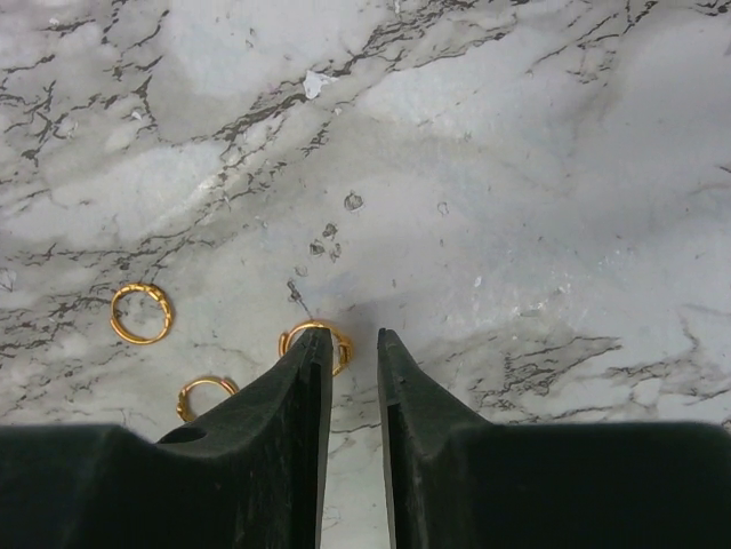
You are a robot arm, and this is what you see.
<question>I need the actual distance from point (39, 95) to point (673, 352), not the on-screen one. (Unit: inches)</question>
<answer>about 8.7 inches</answer>
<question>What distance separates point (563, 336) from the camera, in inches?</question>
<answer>about 6.5 inches</answer>
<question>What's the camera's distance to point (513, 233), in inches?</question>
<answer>about 6.3 inches</answer>
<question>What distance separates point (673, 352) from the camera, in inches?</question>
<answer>about 6.6 inches</answer>
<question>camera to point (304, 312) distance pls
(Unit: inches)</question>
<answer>about 6.5 inches</answer>
